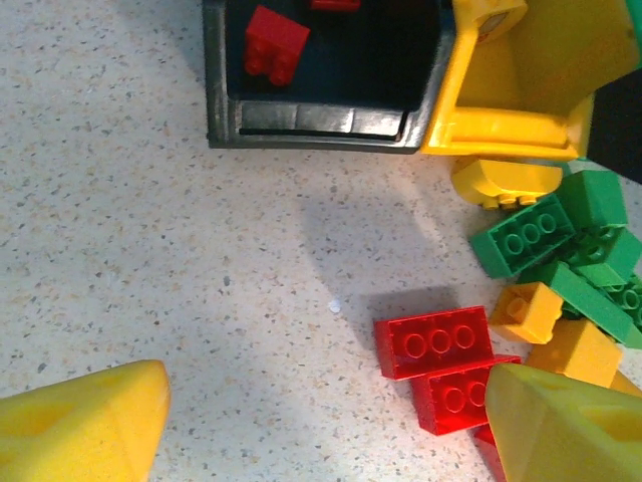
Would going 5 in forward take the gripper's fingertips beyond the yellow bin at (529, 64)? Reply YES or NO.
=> NO.
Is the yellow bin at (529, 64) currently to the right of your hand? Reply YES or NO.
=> YES.
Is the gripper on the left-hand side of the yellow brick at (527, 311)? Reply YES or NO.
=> YES.
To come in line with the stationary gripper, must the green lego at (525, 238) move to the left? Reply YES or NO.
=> YES.
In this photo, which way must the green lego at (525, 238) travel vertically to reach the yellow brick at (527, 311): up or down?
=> Down.
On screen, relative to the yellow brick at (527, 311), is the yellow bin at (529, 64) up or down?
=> Up.
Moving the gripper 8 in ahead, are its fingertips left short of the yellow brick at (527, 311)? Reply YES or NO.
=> NO.
